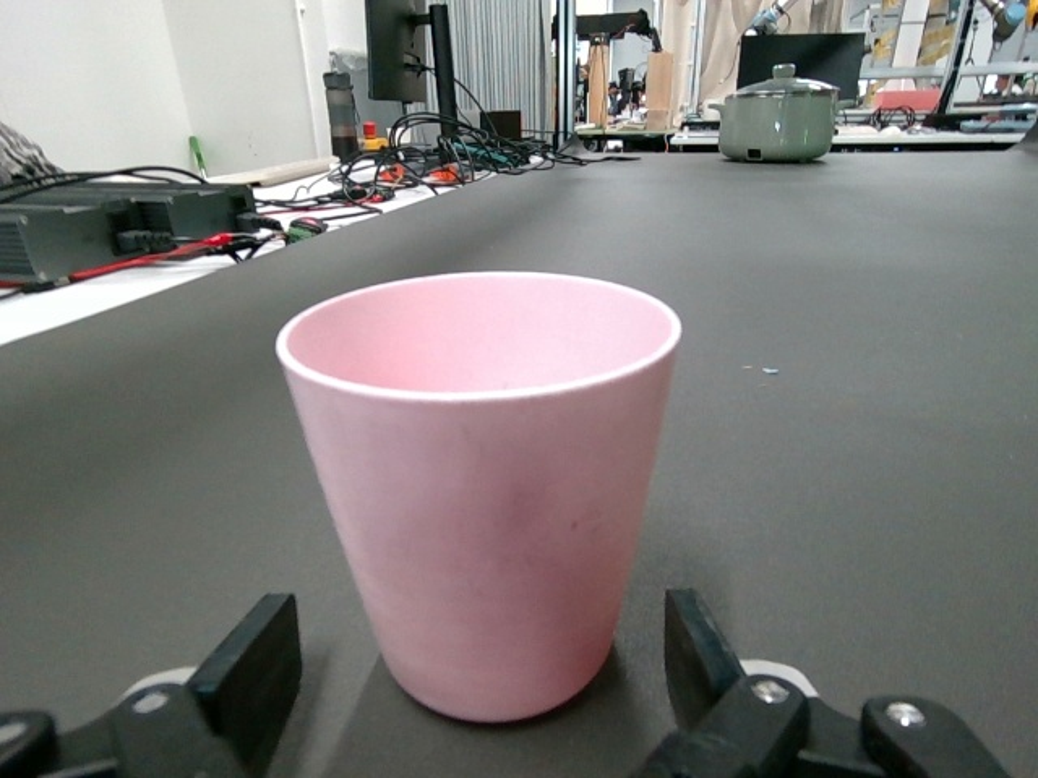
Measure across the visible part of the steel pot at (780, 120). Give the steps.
Actual size ≈ 23.7 cm
Opposite edges: (720, 112), (836, 112)
Apparent size = 836 − 720 = 116 px
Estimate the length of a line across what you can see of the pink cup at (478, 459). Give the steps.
Actual size ≈ 10.1 cm
Opposite edges: (478, 273), (478, 720)
Apparent size = 720 − 273 = 447 px
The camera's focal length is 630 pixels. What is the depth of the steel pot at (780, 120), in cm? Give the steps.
Depth = focal length × actual size ÷ apparent size = 630 × 23.7 ÷ 116 = 128.7 cm
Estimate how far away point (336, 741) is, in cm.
13.0
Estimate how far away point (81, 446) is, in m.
0.251
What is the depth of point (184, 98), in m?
2.641
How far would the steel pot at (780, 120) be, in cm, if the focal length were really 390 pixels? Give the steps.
Depth = focal length × actual size ÷ apparent size = 390 × 23.7 ÷ 116 = 79.7 cm
